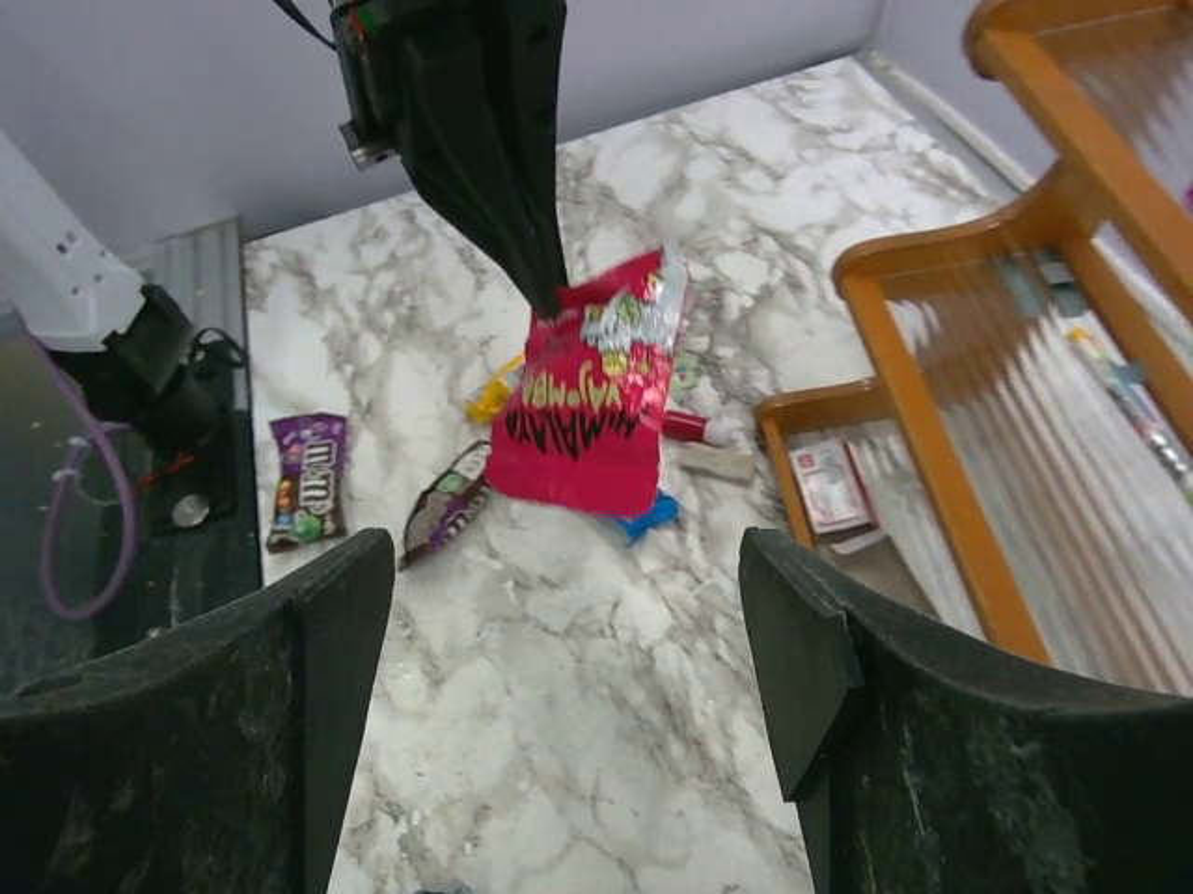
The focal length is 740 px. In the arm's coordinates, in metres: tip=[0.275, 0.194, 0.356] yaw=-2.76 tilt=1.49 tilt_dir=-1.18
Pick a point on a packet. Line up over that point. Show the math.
Packet: pixel (578, 429)
Spot straight below the gripper: (648, 810)
Error right in the picture ≈ -0.009 m
Error up in the picture ≈ 0.095 m
Picture right, in the arm's axes = (cos(yaw), sin(yaw)) = (cos(-2.76), sin(-2.76)) = (-0.928, -0.372)
Picture up, in the arm's axes = (-sin(yaw), cos(yaw)) = (0.372, -0.928)
Move = error right × picture right + error up × picture up = -0.009 × (-0.928, -0.372) + 0.095 × (0.372, -0.928) = (0.044, -0.085) m
Target = tip + move = (0.275, 0.194) + (0.044, -0.085) = (0.319, 0.109) m
Distance to move = √(0.044² + (-0.085)²) = 0.096 m
Lined up to begin with (within 0.02 m)? 0.096 ≥ 0.02, so no
